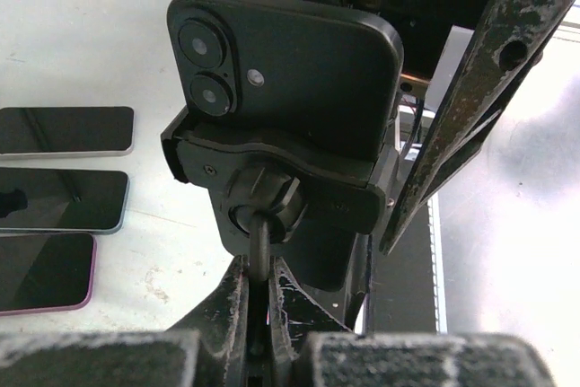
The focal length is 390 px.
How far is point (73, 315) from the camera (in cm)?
30.8
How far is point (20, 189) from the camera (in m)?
0.363
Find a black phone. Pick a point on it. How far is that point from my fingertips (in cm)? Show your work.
Where the fingertips would meet: at (261, 262), depth ≈ 14.9 cm
Black phone: at (289, 65), depth ≈ 10.7 cm
Forward = object depth − fingertip depth = 10.7 − 14.9 = -4.2 cm
Right of the fingertips ≈ 0.9 cm
Down from the fingertips ≈ -6.0 cm
Total distance = √(forward² + right² + down²) = √((-4.2)² + 0.9² + (-6.0)²) = 7.4 cm
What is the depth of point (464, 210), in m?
0.405
